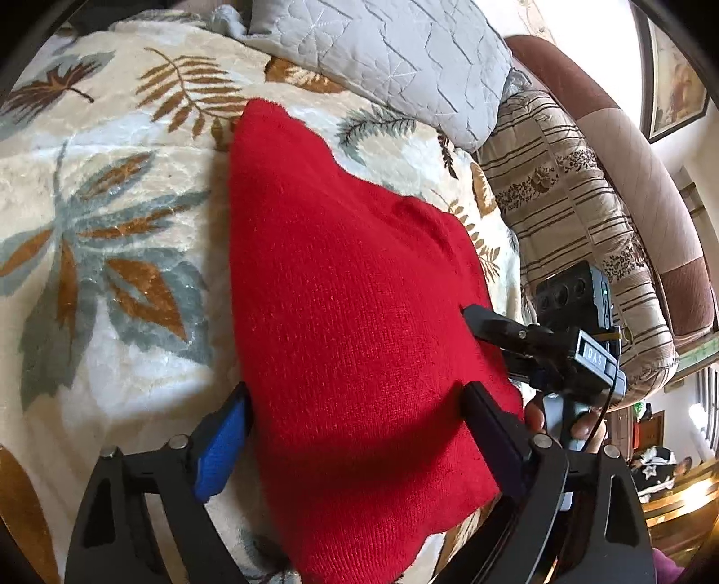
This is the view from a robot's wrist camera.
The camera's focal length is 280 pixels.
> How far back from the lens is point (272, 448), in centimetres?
About 9.0 centimetres
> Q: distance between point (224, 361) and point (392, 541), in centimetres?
About 11.0 centimetres
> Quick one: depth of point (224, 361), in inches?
About 4.8 inches
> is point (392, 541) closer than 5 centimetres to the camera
No
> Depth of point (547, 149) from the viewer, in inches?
About 16.9 inches
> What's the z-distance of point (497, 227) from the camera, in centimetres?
About 46.9 centimetres
